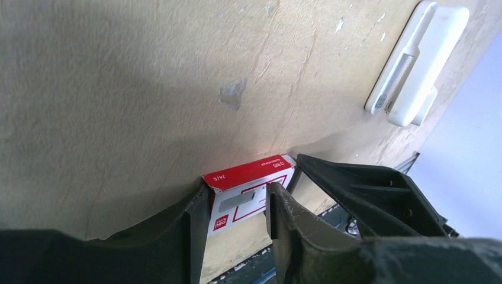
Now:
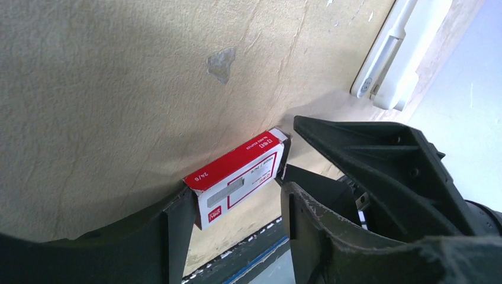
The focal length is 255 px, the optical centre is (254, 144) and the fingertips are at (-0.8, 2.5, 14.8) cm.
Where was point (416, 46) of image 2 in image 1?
[433, 61]
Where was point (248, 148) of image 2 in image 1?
[262, 165]
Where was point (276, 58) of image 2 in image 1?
[286, 84]
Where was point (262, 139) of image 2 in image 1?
[275, 160]
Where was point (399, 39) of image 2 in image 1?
[414, 57]
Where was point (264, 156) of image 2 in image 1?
[275, 176]
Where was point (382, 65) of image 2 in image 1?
[396, 82]
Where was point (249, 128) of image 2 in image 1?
[261, 148]
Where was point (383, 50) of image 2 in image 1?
[398, 67]
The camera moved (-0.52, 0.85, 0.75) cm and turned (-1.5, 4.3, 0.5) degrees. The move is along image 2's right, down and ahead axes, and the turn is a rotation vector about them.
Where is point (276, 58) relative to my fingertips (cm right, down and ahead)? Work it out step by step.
Same point in image 1: (286, 84)
Lens distortion: small
Without the rotation = (286, 84) rotated by (1.5, -4.3, -0.5) degrees = (266, 77)
Parallax in y = 77 - 58 = 19 px
Pixels from centre = 77 - 144 = -67 px
Depth = (focal length · move down - pixels from centre · move ahead) / parallax = (255 · 0.85 - (-67) · 0.75) / 19 = (216.75 - (-50.25)) / 19 = 267 / 19 = 14.1 cm
Right of the camera = (x - centre x) · depth / focal length = (276 - 254) · 14.1 / 255 = 1.2 cm
Down from the camera = (y - centre y) · depth / focal length = (58 - 144) · 14.1 / 255 = -4.8 cm
From the fingertips = (right, down, depth) - fingertips = (1.2, -4.8, 14.1) - (-0.8, 2.5, 14.8) = (2.0, -7.3, -0.7) cm
Between the fingers? no
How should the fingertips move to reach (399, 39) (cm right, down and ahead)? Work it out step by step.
Same point in image 1: (414, 57)
Lens distortion: small
Without the rotation = (414, 57) rotated by (1.5, -4.3, -0.5) degrees = (389, 52)
Parallax in y = 52 - 39 = 13 px
Pixels from centre = 52 - 144 = -92 px
Depth = (focal length · move down - pixels from centre · move ahead) / parallax = (255 · 0.85 - (-92) · 0.75) / 13 = (216.75 - (-69)) / 13 = 285.75 / 13 = 22.0 cm
Right of the camera ≈ 12.7 cm
Down from the camera ≈ -9.1 cm
From the fingertips = (right, down, depth) - fingertips = (12.7, -9.1, 22.0) - (-0.8, 2.5, 14.8) = (13.5, -11.6, 7.2) cm
Between the fingers? no
